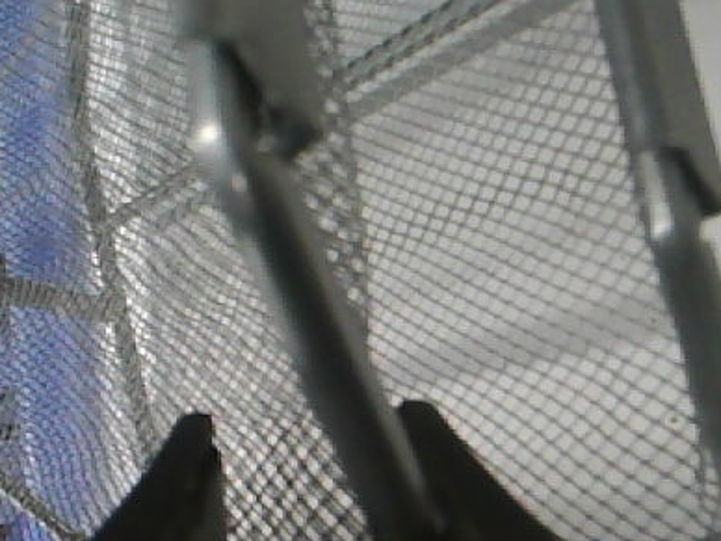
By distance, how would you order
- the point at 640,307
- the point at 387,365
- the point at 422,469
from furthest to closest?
the point at 387,365, the point at 640,307, the point at 422,469

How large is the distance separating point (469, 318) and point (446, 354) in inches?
0.57

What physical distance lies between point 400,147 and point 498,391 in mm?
68

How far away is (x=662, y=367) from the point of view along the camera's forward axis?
0.192 metres

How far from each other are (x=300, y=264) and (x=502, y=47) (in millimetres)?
158

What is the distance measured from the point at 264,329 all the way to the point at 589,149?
0.418ft

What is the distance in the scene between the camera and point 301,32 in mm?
70

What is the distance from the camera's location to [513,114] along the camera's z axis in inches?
8.38

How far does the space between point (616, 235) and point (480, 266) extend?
0.039m

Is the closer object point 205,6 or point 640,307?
point 205,6

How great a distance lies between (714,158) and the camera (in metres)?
0.108

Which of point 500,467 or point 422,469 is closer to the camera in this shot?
point 422,469

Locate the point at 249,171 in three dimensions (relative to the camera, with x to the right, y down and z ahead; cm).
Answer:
(-0.8, -0.7, 6.6)

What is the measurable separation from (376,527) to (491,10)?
160mm

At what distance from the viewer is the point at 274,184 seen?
67 mm

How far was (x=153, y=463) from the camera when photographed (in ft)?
0.325

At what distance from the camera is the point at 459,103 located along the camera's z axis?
0.225 meters

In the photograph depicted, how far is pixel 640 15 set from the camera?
11.2 centimetres

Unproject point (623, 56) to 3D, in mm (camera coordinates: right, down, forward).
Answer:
(32, -26, 113)

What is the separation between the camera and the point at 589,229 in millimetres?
199

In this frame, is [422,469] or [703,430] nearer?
[422,469]

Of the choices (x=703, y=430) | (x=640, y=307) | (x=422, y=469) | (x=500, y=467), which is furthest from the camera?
(x=500, y=467)

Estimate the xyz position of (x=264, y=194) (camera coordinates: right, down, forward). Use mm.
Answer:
(-7, -6, 67)
